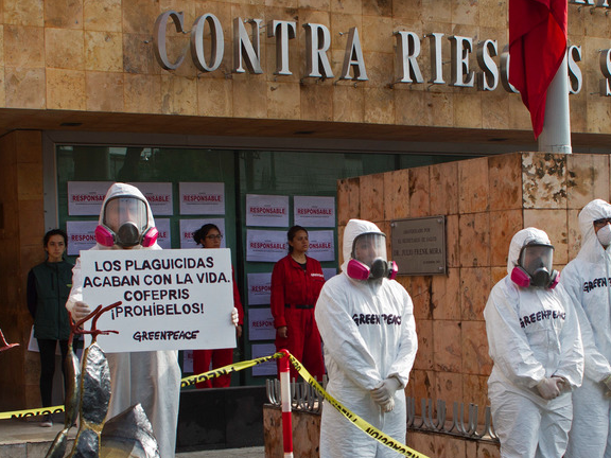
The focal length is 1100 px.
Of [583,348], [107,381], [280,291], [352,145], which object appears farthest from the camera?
[352,145]

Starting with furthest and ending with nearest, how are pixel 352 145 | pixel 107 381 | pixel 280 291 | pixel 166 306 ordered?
1. pixel 352 145
2. pixel 280 291
3. pixel 166 306
4. pixel 107 381

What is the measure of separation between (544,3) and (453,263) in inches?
98.1

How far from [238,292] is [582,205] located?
559 centimetres

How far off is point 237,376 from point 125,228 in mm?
6288

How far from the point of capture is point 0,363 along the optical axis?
42.7 feet

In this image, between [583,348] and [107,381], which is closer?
[107,381]

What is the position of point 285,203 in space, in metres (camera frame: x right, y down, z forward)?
(-0.25, -0.33, 13.96)

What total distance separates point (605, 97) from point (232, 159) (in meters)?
5.13

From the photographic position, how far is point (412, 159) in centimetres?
1491

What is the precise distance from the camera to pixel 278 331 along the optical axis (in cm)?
1215

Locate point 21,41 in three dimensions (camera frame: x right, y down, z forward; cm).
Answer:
(-282, -186, 1101)

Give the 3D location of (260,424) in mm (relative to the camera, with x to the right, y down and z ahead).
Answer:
(-474, 2059, 11553)

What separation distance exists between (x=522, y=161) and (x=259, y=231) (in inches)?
237

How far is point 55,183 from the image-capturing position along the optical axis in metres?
12.4

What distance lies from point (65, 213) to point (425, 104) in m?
4.49

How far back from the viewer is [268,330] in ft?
44.9

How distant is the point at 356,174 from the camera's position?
14.6m

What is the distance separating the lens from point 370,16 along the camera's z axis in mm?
13149

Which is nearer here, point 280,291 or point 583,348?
point 583,348

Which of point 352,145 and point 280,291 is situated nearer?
point 280,291

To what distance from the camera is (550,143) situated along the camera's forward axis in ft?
30.9

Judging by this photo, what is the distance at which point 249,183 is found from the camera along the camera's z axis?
1373 centimetres
